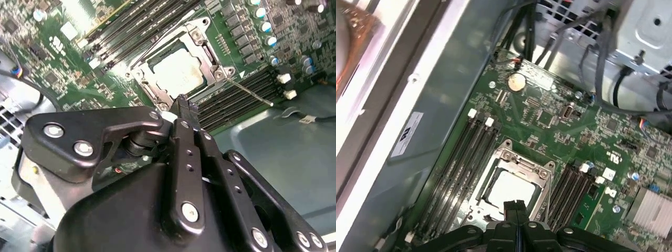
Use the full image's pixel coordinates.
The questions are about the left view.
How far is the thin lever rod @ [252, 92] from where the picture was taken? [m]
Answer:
0.225 metres.
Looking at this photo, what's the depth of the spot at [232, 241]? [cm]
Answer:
6.7 centimetres.
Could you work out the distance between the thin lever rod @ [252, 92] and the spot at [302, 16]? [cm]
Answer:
8.1 centimetres.
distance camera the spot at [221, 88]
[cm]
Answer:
22.8 centimetres.
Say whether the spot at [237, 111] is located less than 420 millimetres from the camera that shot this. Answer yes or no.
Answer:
Yes.
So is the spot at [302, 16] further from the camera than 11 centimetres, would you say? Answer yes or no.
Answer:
Yes.
